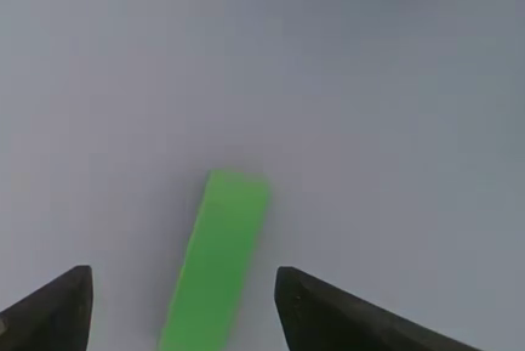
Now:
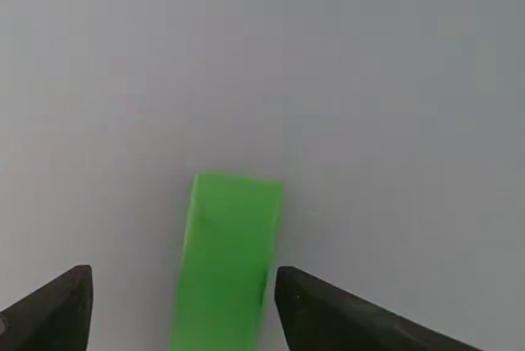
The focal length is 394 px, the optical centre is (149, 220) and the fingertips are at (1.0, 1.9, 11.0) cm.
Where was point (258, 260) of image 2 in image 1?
[249, 242]
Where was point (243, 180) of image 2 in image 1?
[241, 183]
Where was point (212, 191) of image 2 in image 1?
[219, 188]
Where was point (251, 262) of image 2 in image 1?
[244, 247]
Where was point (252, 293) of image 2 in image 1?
[244, 270]
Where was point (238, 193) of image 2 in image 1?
[237, 192]
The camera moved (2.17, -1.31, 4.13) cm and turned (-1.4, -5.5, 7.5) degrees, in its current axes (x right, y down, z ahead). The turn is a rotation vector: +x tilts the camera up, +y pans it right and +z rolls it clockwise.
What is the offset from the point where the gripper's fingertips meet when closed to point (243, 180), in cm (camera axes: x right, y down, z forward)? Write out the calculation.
Same point in image 1: (241, 183)
Lens distortion: small
With the camera's turn undone = (241, 183) rotated by (1.4, 5.5, -7.5) degrees = (276, 158)
Disparity in x = 276 - 243 = 33 px
Pixels from centre = 276 - 149 = 127 px
Depth = (focal length · move right - pixels from centre · move ahead) / disparity = (394 · 2.17 - 127 · 4.13) / 33 = (854.98 - 524.51) / 33 = 330.47 / 33 = 10.0 cm
Right of the camera = (x - centre x) · depth / focal length = (243 - 149) · 10.0 / 394 = 2.4 cm
Down from the camera = (y - centre y) · depth / focal length = (180 - 220) · 10.0 / 394 = -1.0 cm
From the fingertips = (right, down, depth) - fingertips = (2.4, -1.0, 10.0) - (1.0, 1.9, 11.0) = (1.4, -2.9, -1.0) cm
Between the fingers? no
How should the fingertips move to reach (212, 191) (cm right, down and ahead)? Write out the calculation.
Same point in image 1: (219, 188)
Lens distortion: small
With the camera's turn undone = (219, 188) rotated by (1.4, 5.5, -7.5) degrees = (253, 166)
Disparity in x = 253 - 212 = 41 px
Pixels from centre = 253 - 149 = 104 px
Depth = (focal length · move right - pixels from centre · move ahead) / disparity = (394 · 2.17 - 104 · 4.13) / 41 = (854.98 - 429.52) / 41 = 425.46 / 41 = 10.4 cm
Right of the camera = (x - centre x) · depth / focal length = (212 - 149) · 10.4 / 394 = 1.7 cm
Down from the camera = (y - centre y) · depth / focal length = (191 - 220) · 10.4 / 394 = -0.8 cm
From the fingertips = (right, down, depth) - fingertips = (1.7, -0.8, 10.4) - (1.0, 1.9, 11.0) = (0.7, -2.7, -0.6) cm
Between the fingers? no
